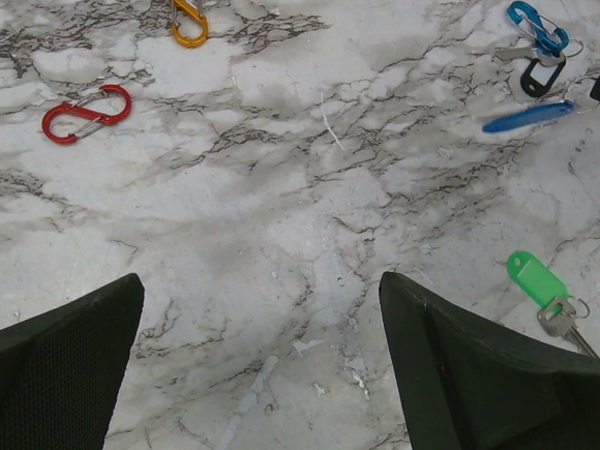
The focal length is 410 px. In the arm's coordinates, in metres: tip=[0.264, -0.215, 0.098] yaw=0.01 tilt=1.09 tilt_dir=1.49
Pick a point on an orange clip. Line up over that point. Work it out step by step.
Orange clip: pixel (179, 3)
Going straight down, the gripper lands at: (242, 295)
Offset right in the image ≈ -0.042 m
Offset up in the image ≈ 0.179 m
Image right, in the arm's axes = (cos(yaw), sin(yaw)) = (cos(0.01), sin(0.01)) = (1.000, 0.010)
Image up, in the arm's axes = (-sin(yaw), cos(yaw)) = (-0.010, 1.000)
Move = offset right · image right + offset up · image up = -0.042 · (1.000, 0.010) + 0.179 · (-0.010, 1.000) = (-0.044, 0.179) m
Target = tip + move = (0.264, -0.215) + (-0.044, 0.179) = (0.220, -0.036) m
Distance to move = √((-0.044)² + 0.179²) = 0.184 m
Already lined up (within 0.02 m)? 0.184 ≥ 0.02, so no
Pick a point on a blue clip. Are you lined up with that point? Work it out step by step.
Blue clip: pixel (551, 48)
Going straight down, the gripper lands at: (242, 295)
Offset right in the image ≈ 0.225 m
Offset up in the image ≈ 0.180 m
Image right, in the arm's axes = (cos(yaw), sin(yaw)) = (cos(0.01), sin(0.01)) = (1.000, 0.010)
Image up, in the arm's axes = (-sin(yaw), cos(yaw)) = (-0.010, 1.000)
Move = offset right · image right + offset up · image up = 0.225 · (1.000, 0.010) + 0.180 · (-0.010, 1.000) = (0.223, 0.182) m
Target = tip + move = (0.264, -0.215) + (0.223, 0.182) = (0.487, -0.033) m
Distance to move = √(0.223² + 0.182²) = 0.288 m
Lined up (within 0.02 m)? 0.288 ≥ 0.02, so no
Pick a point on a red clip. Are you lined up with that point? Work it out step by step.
Red clip: pixel (66, 108)
Going straight down, the gripper lands at: (242, 295)
Offset right in the image ≈ -0.101 m
Offset up in the image ≈ 0.104 m
Image right, in the arm's axes = (cos(yaw), sin(yaw)) = (cos(0.01), sin(0.01)) = (1.000, 0.010)
Image up, in the arm's axes = (-sin(yaw), cos(yaw)) = (-0.010, 1.000)
Move = offset right · image right + offset up · image up = -0.101 · (1.000, 0.010) + 0.104 · (-0.010, 1.000) = (-0.102, 0.103) m
Target = tip + move = (0.264, -0.215) + (-0.102, 0.103) = (0.162, -0.112) m
Distance to move = √((-0.102)² + 0.103²) = 0.145 m
Lined up (within 0.02 m)? 0.145 ≥ 0.02, so no
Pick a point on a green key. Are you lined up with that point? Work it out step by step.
Green key: pixel (527, 270)
Going straight down, the gripper lands at: (242, 295)
Offset right in the image ≈ 0.186 m
Offset up in the image ≈ 0.016 m
Image right, in the arm's axes = (cos(yaw), sin(yaw)) = (cos(0.01), sin(0.01)) = (1.000, 0.010)
Image up, in the arm's axes = (-sin(yaw), cos(yaw)) = (-0.010, 1.000)
Move = offset right · image right + offset up · image up = 0.186 · (1.000, 0.010) + 0.016 · (-0.010, 1.000) = (0.186, 0.018) m
Target = tip + move = (0.264, -0.215) + (0.186, 0.018) = (0.450, -0.197) m
Distance to move = √(0.186² + 0.018²) = 0.187 m
Lined up (within 0.02 m)? 0.187 ≥ 0.02, so no
